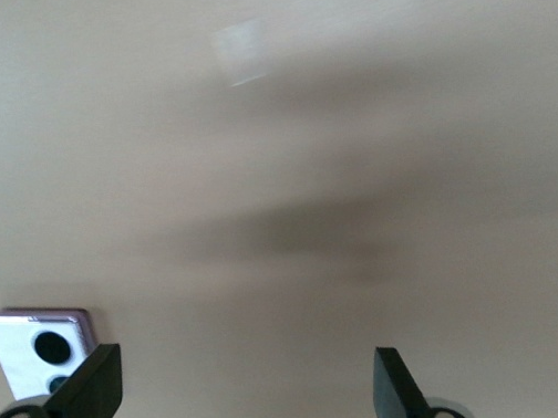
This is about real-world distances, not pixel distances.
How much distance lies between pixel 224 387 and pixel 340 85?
237 millimetres

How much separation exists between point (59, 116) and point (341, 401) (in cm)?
27.4

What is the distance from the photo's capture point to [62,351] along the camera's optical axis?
31.6 cm

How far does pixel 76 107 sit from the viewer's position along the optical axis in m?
0.255

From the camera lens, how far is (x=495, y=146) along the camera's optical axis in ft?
0.755

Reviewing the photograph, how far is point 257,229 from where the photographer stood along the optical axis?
271 millimetres

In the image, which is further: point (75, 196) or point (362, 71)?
point (75, 196)

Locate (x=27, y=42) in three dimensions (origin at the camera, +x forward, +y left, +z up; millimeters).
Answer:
(242, 146, 97)

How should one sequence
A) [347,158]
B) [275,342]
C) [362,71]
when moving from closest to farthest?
[362,71] < [347,158] < [275,342]

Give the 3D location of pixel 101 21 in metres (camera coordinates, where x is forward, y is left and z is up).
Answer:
(0.232, 0.098, 0.104)

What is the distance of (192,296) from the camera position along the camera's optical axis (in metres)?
0.299

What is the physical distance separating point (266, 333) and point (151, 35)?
20.5 centimetres

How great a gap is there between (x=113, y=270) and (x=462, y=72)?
252 mm

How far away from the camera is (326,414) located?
0.324m

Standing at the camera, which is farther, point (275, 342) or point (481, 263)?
point (275, 342)

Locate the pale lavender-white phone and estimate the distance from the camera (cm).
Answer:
(38, 346), 31.7 cm

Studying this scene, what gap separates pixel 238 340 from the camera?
1.009 ft

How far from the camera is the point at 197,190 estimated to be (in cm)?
26.6
